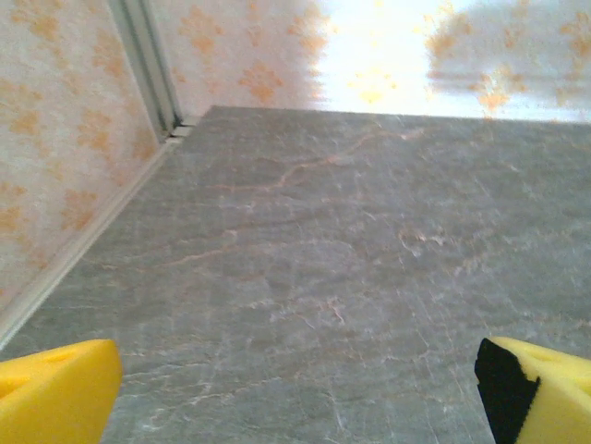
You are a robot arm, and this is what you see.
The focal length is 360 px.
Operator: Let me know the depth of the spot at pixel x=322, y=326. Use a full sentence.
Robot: The camera's distance to the spot at pixel x=322, y=326 comes out to 0.249m.
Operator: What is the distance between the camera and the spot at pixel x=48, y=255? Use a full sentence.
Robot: The camera's distance to the spot at pixel x=48, y=255 comes out to 0.373m.
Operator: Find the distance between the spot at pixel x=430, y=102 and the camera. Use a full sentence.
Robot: In this image, the depth of the spot at pixel x=430, y=102 is roughly 0.442m.
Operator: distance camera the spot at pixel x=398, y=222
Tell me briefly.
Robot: The spot at pixel x=398, y=222 sits 0.318m from the camera.
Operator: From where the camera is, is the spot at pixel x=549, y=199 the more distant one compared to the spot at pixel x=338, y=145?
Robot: no
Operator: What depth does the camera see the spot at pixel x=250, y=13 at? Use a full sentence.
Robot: The spot at pixel x=250, y=13 appears at a camera distance of 0.425m.
